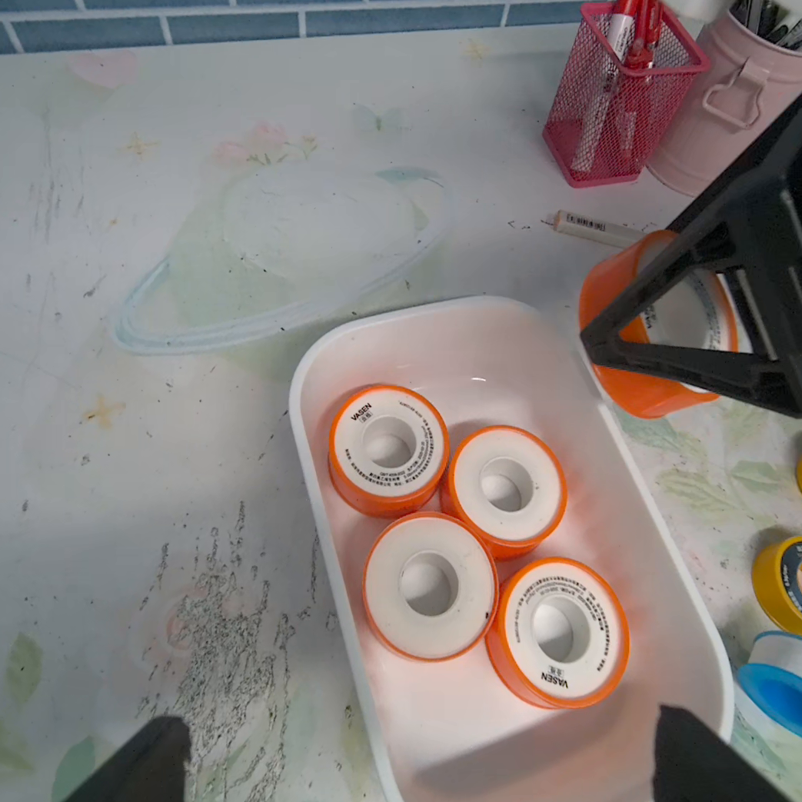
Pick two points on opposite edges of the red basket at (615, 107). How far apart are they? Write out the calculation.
Physical span ≈ 9.3 cm
Edge pixels: (561, 79), (674, 115)
Span in the image = √((674 − 561)² + (115 − 79)²) = 119 px
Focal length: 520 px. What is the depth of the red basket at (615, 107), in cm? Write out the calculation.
Depth = focal length × physical span ÷ span in the image = 520 × 9.3 ÷ 119 = 40.6 cm
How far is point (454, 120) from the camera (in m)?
0.464
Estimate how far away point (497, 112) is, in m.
0.477
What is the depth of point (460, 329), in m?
0.318
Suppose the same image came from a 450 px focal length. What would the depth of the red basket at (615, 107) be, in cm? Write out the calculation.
Depth = focal length × physical span ÷ span in the image = 450 × 9.3 ÷ 119 = 35.2 cm
